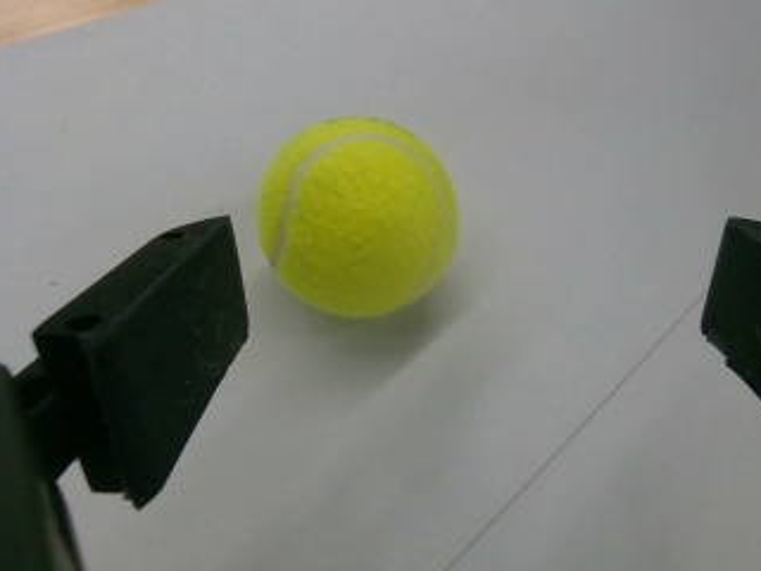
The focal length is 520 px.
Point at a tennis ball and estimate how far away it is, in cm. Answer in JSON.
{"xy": [355, 201], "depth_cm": 14.3}
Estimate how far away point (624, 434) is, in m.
0.18
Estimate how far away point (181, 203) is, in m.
0.20
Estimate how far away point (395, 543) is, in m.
0.15
